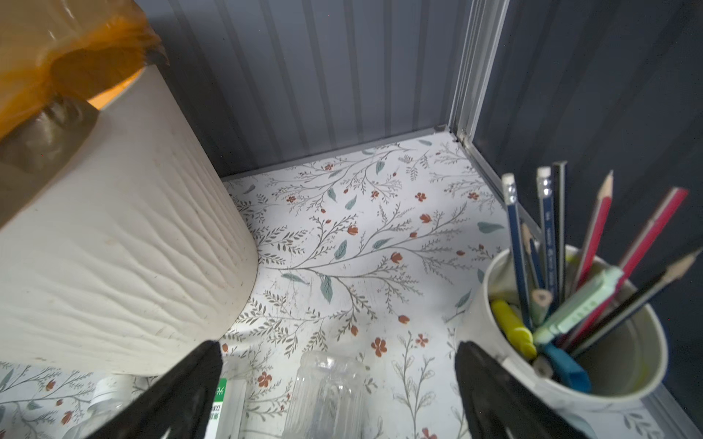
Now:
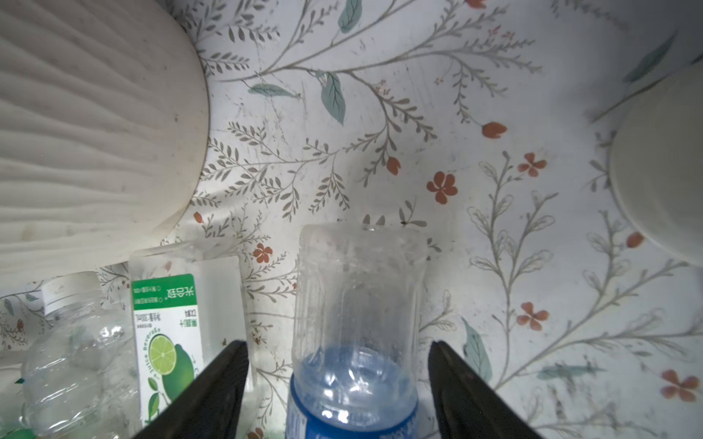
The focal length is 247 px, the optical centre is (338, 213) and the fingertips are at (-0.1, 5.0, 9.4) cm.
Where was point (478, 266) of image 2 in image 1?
[397, 400]
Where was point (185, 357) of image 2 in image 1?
out of view
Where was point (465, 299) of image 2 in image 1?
[391, 424]
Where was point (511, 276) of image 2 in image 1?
[415, 408]
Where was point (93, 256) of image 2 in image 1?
[143, 363]
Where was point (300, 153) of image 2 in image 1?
[303, 315]
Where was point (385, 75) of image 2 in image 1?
[354, 283]
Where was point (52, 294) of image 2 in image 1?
[107, 387]
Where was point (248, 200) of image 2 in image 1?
[264, 339]
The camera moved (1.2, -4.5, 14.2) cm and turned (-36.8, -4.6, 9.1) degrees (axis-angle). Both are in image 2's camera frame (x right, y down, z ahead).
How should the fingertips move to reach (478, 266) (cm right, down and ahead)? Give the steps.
Match in image 1: (397, 400)
Lens distortion: small
With the camera's turn undone = (397, 400) rotated by (36.8, 4.6, -9.1) degrees = (417, 206)
Disparity in x = 417 - 478 = -61 px
Pixels from centre = 417 - 338 = 79 px
Depth = (focal length * move right - pixels from centre * move ahead) / disparity = (247 * 1.2 - 79 * 14.2) / (-61) = (296.4 - 1121.8) / (-61) = -825.4 / (-61) = 13.5 cm
Right of the camera: about 7.7 cm
Down from the camera: about 2.7 cm
From the fingertips = (right, down, depth) - fingertips = (7.7, 2.7, 13.5) - (-0.1, 5.0, 9.4) = (7.8, -2.3, 4.1) cm
Between the fingers? no
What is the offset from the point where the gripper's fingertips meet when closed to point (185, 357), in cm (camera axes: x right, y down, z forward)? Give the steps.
Match in image 1: out of view, so can't triangulate
Depth by eye: about 14.8 cm
Right of the camera: about -9.2 cm
Down from the camera: about 8.1 cm
From the fingertips = (right, down, depth) - fingertips = (-9.2, 8.1, 14.8) - (-0.1, 5.0, 9.4) = (-9.1, 3.1, 5.4) cm
Between the fingers? no
